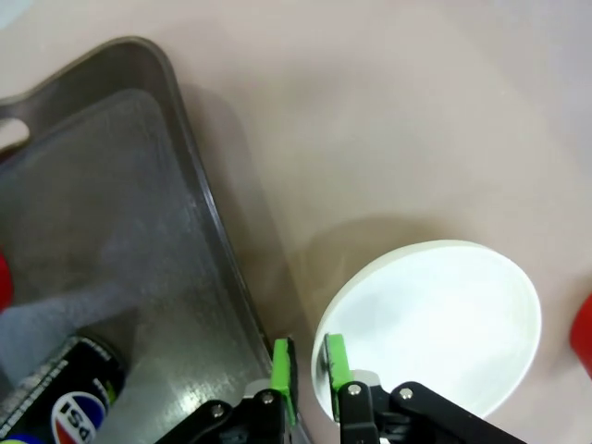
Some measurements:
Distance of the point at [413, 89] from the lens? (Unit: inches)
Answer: 5.8in
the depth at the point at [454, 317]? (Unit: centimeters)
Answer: 14.6cm
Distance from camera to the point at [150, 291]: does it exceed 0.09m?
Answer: Yes
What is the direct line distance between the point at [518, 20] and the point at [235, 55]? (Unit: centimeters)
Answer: 15.9cm
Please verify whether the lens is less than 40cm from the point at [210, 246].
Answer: Yes
